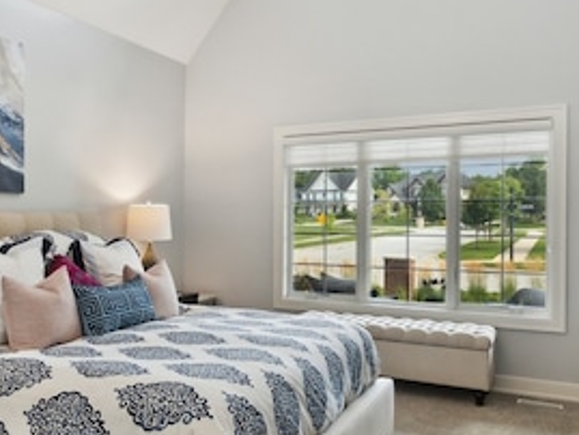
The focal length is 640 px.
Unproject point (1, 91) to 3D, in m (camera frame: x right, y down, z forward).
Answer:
(-1.75, -0.76, 3.69)

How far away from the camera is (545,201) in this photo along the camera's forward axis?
15.3ft

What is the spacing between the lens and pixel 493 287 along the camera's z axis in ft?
15.9

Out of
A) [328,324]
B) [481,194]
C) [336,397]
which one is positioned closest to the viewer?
[336,397]

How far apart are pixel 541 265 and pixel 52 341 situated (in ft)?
11.3

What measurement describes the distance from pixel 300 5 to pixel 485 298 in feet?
8.78

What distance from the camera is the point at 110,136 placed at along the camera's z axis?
4709mm

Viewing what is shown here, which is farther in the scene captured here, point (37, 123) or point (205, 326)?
point (37, 123)

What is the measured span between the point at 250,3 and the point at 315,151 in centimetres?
138

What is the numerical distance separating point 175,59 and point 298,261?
203 centimetres

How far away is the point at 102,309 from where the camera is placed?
114 inches

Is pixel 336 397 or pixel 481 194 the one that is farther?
pixel 481 194

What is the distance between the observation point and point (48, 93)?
411 centimetres

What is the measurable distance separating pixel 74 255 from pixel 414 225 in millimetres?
2667

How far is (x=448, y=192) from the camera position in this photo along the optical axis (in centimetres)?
492

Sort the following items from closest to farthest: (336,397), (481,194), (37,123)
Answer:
(336,397) → (37,123) → (481,194)

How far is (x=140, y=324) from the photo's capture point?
313 centimetres

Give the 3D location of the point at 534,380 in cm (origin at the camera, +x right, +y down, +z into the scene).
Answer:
(165, 112, 462)

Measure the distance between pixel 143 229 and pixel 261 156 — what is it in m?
1.29

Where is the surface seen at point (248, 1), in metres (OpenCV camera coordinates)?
(-0.37, -1.82, 5.42)

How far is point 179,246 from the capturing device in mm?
5593

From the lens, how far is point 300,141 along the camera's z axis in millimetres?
5260

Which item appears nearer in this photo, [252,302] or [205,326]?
[205,326]
